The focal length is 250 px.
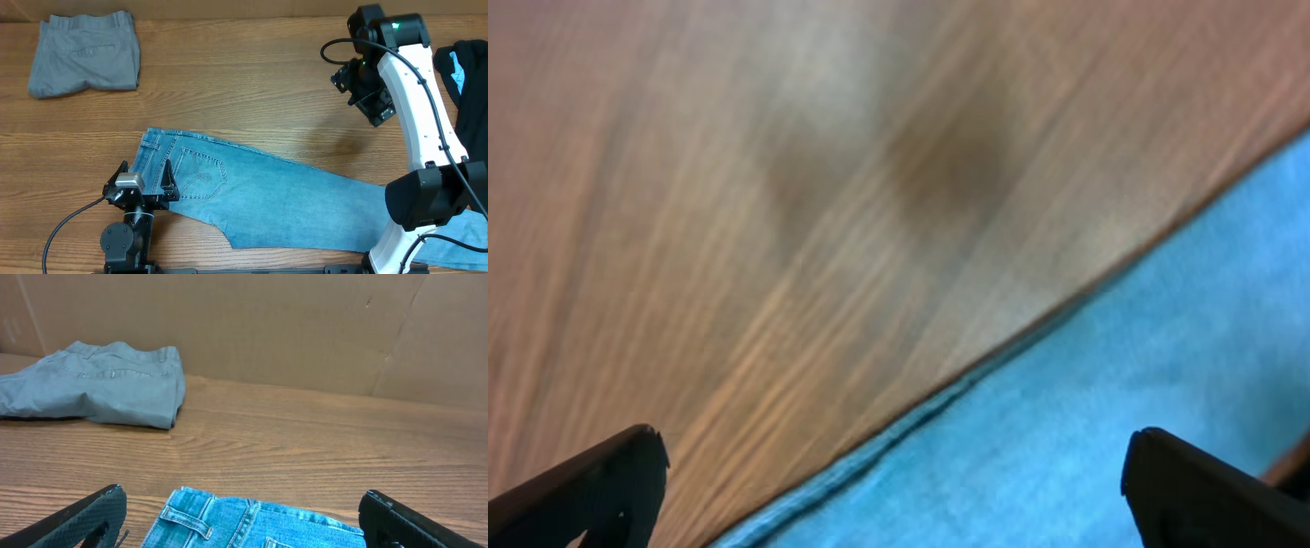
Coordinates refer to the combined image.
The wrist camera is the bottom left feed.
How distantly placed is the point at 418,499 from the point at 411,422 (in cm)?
25.7

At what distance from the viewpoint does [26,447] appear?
12.94 inches

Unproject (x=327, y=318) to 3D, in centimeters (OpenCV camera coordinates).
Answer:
(17.9, -20.4, 53.8)

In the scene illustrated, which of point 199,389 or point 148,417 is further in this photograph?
point 199,389

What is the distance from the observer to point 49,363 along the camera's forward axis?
17.70 inches

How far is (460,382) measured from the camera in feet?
2.069

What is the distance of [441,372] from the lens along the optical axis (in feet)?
2.018

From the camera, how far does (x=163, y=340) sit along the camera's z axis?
0.559 metres

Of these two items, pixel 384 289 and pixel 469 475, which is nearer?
pixel 469 475

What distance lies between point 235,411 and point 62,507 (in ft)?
0.994

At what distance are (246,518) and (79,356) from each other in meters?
0.463

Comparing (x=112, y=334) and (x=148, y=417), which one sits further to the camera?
(x=112, y=334)

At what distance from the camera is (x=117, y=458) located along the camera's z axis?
0.333 m

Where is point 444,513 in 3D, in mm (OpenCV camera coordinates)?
(264, 135, 323)

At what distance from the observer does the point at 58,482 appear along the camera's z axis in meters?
0.286

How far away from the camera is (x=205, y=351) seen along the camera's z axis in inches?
22.61

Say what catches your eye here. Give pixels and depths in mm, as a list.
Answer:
- grey trousers [99,388]: 394 mm
- jeans [229,522]: 268 mm

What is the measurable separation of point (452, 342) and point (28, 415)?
847 mm
